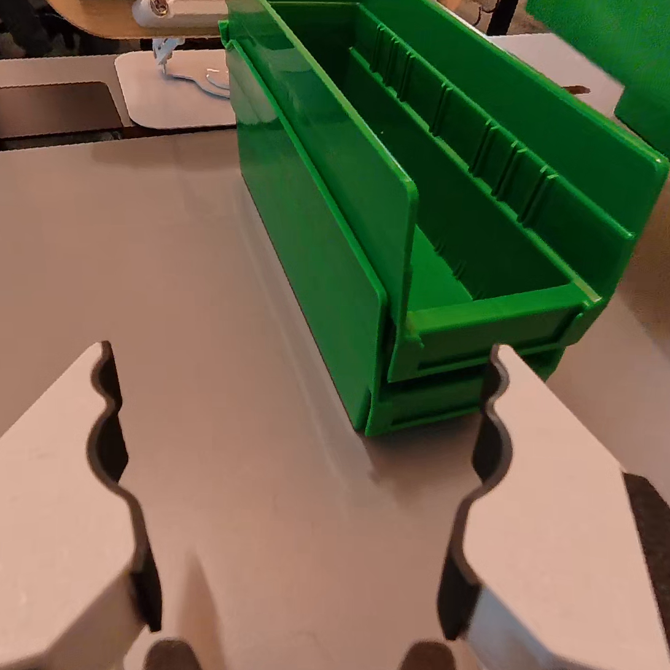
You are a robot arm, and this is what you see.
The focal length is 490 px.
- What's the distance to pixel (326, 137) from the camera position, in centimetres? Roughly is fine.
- 22 cm from the camera.
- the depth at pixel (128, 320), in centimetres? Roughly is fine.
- Approximately 30 cm.
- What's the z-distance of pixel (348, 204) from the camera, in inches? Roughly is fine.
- Around 8 in.
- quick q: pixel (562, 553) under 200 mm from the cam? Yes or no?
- Yes.
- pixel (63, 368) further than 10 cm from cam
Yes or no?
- Yes.
